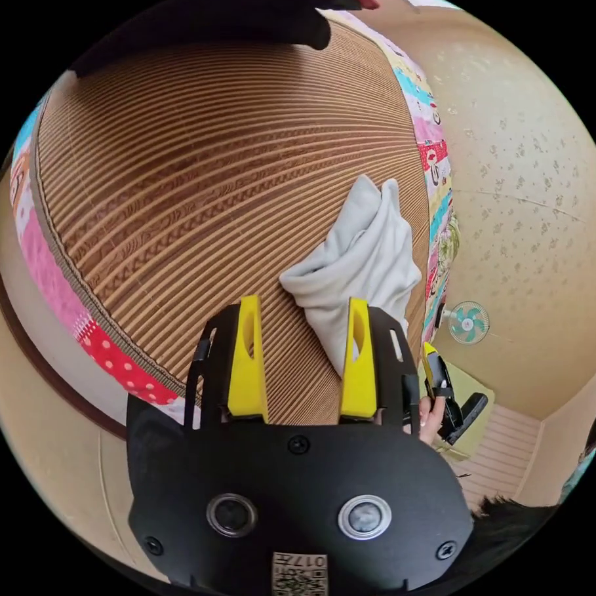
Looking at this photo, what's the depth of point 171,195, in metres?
Around 0.109 metres.
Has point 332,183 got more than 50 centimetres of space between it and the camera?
no
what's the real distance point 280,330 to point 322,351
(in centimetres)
About 10.2 centimetres, straight-line.
